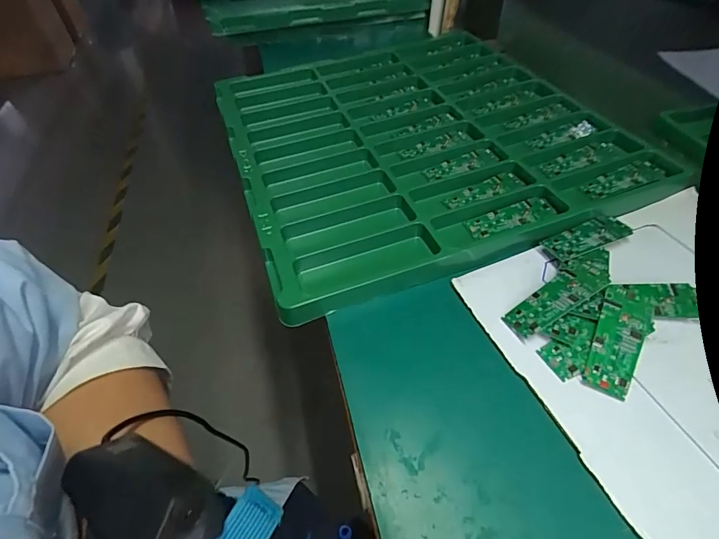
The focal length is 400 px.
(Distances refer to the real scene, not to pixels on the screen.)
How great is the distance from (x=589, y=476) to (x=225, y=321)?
4.202 ft

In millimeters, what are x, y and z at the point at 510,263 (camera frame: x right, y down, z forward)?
(118, -5, 314)

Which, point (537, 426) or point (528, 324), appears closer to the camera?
point (537, 426)

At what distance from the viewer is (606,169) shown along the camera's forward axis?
364 millimetres

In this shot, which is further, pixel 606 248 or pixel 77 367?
pixel 606 248

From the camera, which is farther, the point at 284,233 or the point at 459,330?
the point at 284,233

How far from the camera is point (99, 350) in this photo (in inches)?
9.82

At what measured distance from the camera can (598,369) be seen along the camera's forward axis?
0.803ft

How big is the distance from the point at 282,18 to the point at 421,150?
14.91 inches

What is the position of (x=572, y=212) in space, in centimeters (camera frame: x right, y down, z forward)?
(17.1, -4.6, 32.0)

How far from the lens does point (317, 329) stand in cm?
127.9

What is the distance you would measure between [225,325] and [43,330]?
1182 millimetres

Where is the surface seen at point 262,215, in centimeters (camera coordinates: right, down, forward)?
(-8.3, -4.6, 34.3)

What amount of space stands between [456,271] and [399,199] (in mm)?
87

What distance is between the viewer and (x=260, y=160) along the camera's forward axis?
1.374ft

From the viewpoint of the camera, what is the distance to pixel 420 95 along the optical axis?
1.561 feet

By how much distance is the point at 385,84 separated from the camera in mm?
503

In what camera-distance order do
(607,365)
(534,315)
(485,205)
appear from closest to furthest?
1. (607,365)
2. (534,315)
3. (485,205)

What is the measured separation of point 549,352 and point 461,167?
0.201 metres

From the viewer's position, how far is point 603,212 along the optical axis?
0.327m

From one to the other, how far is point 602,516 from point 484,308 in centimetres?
13.2

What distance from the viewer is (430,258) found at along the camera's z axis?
0.983 feet

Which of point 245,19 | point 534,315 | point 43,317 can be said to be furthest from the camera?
point 245,19
